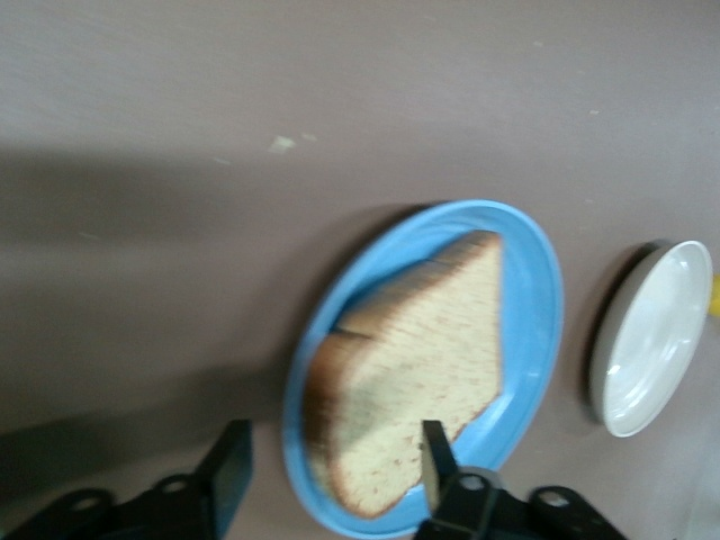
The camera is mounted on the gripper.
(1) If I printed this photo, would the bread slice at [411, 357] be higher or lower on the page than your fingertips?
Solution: higher
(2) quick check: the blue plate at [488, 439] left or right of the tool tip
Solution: right
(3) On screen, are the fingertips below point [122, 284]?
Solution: yes
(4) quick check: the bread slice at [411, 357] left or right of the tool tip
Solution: right
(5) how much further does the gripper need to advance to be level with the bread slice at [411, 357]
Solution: approximately 3.9cm
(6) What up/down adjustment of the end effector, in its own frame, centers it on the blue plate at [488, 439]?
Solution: down by 6.1cm
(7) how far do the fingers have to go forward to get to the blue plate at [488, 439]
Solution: approximately 12.7cm
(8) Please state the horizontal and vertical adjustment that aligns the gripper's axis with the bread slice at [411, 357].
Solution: right by 3.2cm; up by 2.1cm
